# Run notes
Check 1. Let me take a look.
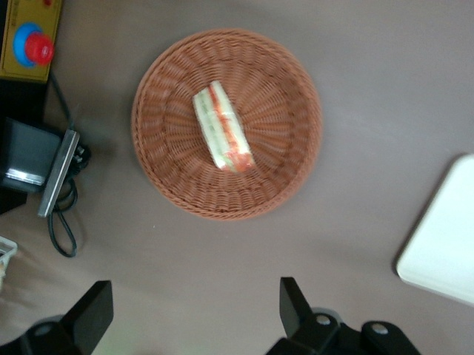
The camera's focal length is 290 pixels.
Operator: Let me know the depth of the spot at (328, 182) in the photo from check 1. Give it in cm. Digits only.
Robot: 52.0
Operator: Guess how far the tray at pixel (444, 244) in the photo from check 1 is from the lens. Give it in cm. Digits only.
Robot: 54.6
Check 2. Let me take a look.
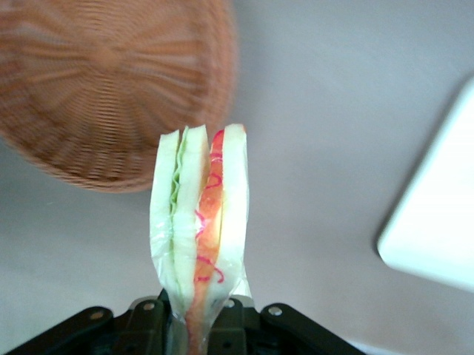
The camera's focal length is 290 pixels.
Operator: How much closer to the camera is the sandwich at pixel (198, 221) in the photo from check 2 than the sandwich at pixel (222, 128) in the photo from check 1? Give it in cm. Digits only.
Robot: 29.2
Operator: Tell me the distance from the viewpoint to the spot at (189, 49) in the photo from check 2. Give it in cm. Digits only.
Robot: 31.2
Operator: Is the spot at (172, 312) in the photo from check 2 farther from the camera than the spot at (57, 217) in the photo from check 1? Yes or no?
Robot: No.
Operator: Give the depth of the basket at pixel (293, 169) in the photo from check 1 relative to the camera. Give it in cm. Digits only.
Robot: 47.6
